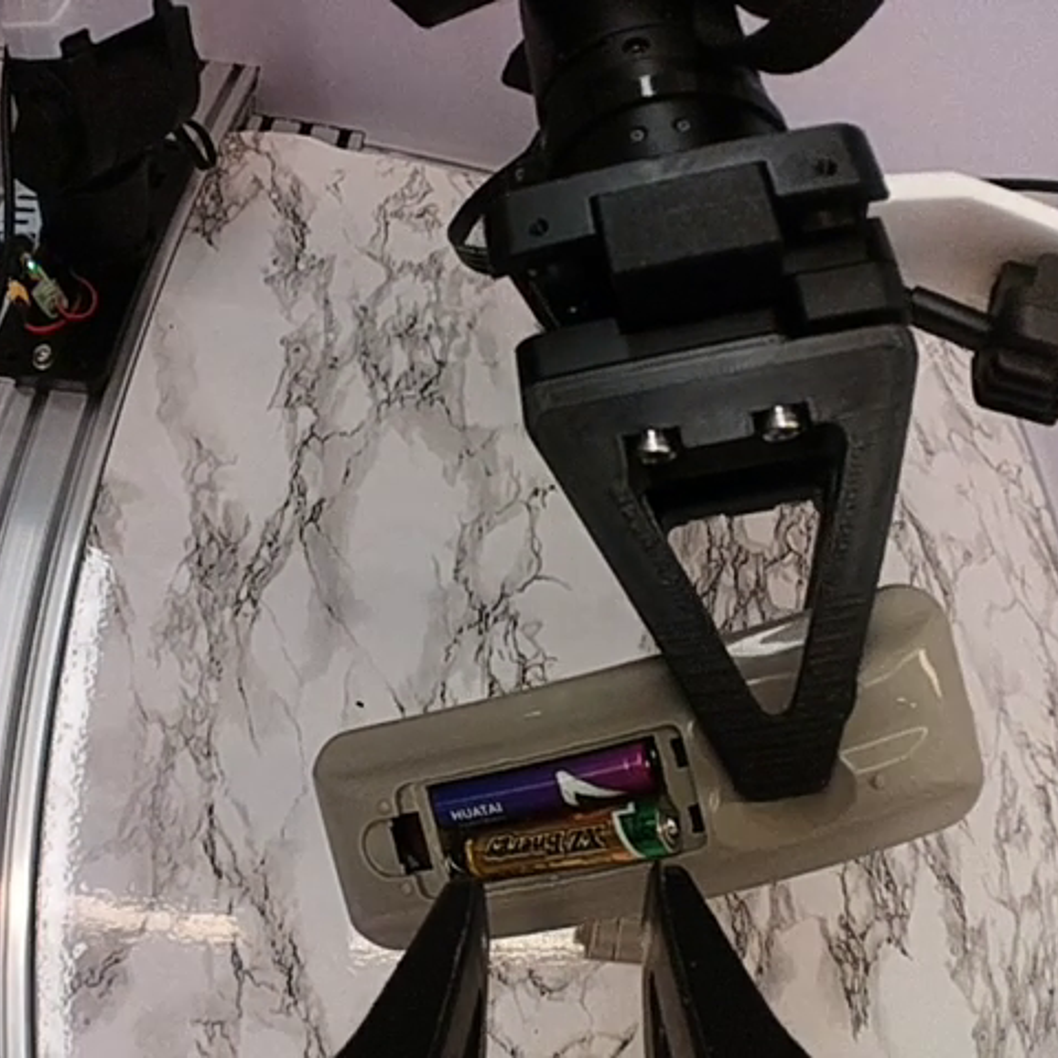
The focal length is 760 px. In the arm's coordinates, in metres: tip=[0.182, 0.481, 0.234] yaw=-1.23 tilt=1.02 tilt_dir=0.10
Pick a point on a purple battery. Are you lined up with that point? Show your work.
Purple battery: at (589, 781)
Going straight down, the gripper lands at: (358, 904)
Gap right in the picture ≈ 0.017 m
Gap up in the picture ≈ 0.023 m
Picture right, in the arm's axes = (cos(yaw), sin(yaw)) = (cos(-1.23), sin(-1.23)) = (0.334, -0.942)
Picture up, in the arm's axes = (-sin(yaw), cos(yaw)) = (0.942, 0.334)
Move = gap right · picture right + gap up · picture up = 0.017 · (0.334, -0.942) + 0.023 · (0.942, 0.334) = (0.027, -0.008) m
New position = tip + move = (0.182, 0.481) + (0.027, -0.008) = (0.209, 0.473) m
Distance to move = √(0.027² + (-0.008)²) = 0.028 m
Lined up (within 0.02 m)? 0.028 ≥ 0.02, so no
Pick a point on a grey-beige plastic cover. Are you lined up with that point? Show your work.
Grey-beige plastic cover: at (907, 781)
Going straight down, the gripper lands at: (358, 904)
Gap right in the picture ≈ 0.064 m
Gap up in the picture ≈ 0.016 m
Picture right, in the arm's axes = (cos(yaw), sin(yaw)) = (cos(-1.23), sin(-1.23)) = (0.334, -0.942)
Picture up, in the arm's axes = (-sin(yaw), cos(yaw)) = (0.942, 0.334)
Move = gap right · picture right + gap up · picture up = 0.064 · (0.334, -0.942) + 0.016 · (0.942, 0.334) = (0.036, -0.055) m
New position = tip + move = (0.182, 0.481) + (0.036, -0.055) = (0.218, 0.426) m
Distance to move = √(0.036² + (-0.055)²) = 0.066 m
Lined up (within 0.02 m)? 0.066 ≥ 0.02, so no
